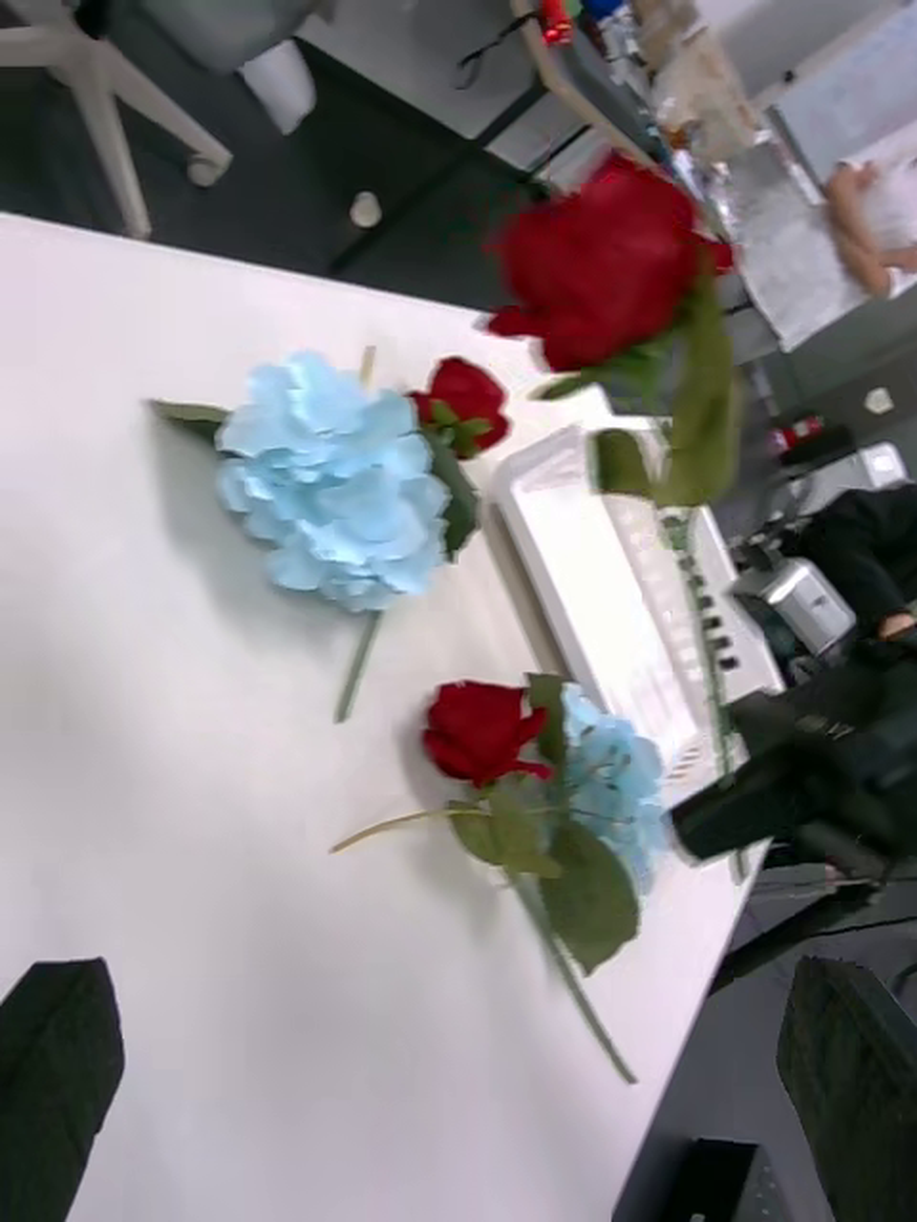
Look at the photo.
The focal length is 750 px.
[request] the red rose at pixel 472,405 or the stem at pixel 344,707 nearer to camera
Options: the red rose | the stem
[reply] the stem
